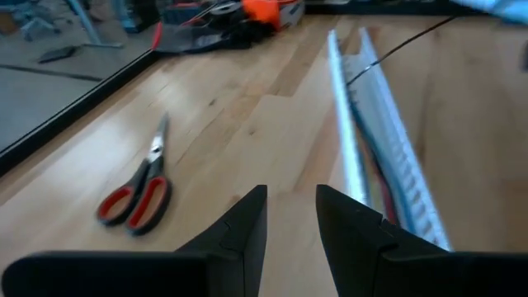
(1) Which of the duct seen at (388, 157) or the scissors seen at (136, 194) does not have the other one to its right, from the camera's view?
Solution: The duct
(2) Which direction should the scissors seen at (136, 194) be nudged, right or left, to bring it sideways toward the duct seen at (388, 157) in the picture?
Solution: Right
